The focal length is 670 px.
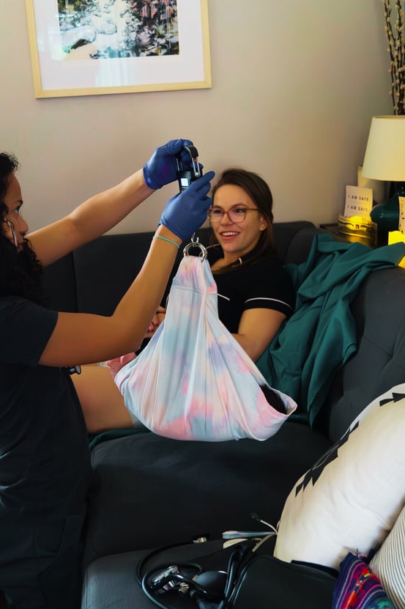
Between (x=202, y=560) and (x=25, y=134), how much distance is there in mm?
1668

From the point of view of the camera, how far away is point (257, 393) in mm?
1524

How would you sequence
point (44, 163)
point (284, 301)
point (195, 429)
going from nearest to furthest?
point (195, 429)
point (284, 301)
point (44, 163)

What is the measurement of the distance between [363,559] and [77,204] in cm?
174

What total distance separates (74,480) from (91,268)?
1.01 m

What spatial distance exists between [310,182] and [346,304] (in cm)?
93

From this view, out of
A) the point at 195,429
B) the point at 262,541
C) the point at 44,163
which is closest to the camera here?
the point at 262,541

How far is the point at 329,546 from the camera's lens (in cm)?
113

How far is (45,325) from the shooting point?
4.01ft

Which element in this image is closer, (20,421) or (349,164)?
(20,421)

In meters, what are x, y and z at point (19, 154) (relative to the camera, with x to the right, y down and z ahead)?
(-0.65, -0.53, 2.38)

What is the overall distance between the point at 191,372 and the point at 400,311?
512 mm

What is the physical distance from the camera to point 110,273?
92.2 inches

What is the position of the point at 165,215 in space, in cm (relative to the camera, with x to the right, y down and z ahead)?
(-8, -19, 145)

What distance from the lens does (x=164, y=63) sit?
2374 millimetres

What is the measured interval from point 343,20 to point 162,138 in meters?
0.77

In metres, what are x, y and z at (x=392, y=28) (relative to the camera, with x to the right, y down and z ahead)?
(0.68, -0.99, 2.46)

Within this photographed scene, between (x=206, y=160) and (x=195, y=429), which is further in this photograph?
(x=206, y=160)

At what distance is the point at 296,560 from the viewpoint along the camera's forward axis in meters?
1.15

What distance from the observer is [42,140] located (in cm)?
238

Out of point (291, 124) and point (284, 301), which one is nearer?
point (284, 301)

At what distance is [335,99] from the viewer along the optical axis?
2.52 m

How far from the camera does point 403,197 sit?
215cm
